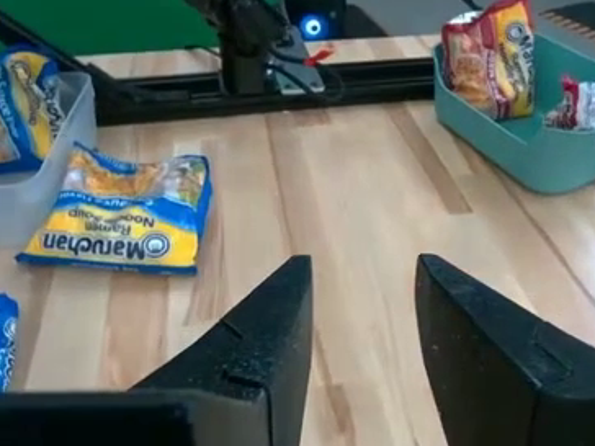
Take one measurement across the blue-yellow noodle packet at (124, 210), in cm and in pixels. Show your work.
True size ~ 11.1 cm
Endpoints: (56, 204), (204, 217)
Apparent size = sqrt((204 - 56)**2 + (217 - 204)**2) = 149 px
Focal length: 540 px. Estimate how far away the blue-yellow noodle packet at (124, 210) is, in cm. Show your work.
Distance = focal length * true size / apparent size = 540 * 11.1 / 149 = 40.2 cm
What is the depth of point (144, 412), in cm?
3.5
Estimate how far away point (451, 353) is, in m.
0.083
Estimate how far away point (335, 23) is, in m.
1.981
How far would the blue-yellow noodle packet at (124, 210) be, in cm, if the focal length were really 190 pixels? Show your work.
Distance = focal length * true size / apparent size = 190 * 11.1 / 149 = 14.2 cm
